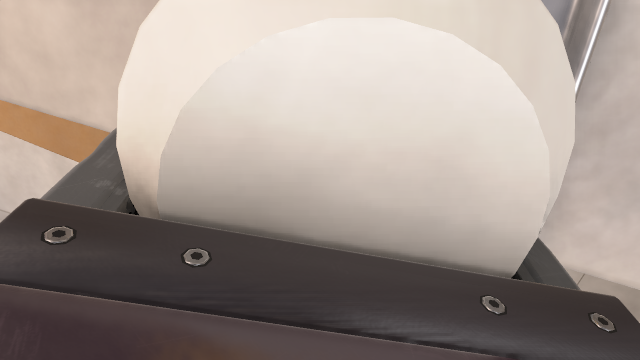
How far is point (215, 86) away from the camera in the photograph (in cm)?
6.6

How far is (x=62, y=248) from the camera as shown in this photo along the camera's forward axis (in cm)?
6.3

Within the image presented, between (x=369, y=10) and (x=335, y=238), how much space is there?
0.040 m

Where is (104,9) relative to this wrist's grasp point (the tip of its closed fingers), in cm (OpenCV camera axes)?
(-16.9, -11.5, 15.6)

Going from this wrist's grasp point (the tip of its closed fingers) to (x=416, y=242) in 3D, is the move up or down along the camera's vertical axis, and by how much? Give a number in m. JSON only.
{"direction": "down", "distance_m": 0.032}

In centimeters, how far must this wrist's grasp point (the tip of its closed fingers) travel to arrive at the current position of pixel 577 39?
19.1

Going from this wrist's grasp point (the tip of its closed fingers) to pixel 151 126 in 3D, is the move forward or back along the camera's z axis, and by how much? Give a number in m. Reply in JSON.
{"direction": "back", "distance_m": 0.110}

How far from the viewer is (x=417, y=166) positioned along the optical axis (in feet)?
0.239

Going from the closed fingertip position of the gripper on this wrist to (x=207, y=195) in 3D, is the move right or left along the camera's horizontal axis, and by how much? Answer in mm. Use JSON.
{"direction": "left", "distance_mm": 18}

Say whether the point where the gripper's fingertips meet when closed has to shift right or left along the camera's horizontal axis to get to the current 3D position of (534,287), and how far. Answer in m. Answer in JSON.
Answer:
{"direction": "right", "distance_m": 0.042}

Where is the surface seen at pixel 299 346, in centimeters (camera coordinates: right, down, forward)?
(-0.3, 2.2, 5.6)

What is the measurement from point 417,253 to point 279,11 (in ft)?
0.163

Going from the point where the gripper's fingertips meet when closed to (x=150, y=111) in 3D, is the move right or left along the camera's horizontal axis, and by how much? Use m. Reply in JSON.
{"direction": "left", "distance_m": 0.028}

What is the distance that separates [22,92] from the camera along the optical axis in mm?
389

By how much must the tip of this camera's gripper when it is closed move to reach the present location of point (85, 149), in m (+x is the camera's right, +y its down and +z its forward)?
(-0.739, -0.076, 1.173)

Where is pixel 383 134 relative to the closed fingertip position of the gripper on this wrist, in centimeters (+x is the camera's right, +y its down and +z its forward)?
(1.2, 1.3, -11.5)

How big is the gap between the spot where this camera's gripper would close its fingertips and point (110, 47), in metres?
0.256

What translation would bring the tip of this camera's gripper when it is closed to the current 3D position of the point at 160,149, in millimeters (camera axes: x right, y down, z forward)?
(-25, 15, -113)

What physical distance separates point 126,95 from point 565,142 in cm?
8.5

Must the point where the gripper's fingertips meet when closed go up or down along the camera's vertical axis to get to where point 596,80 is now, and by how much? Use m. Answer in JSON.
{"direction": "up", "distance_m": 0.048}
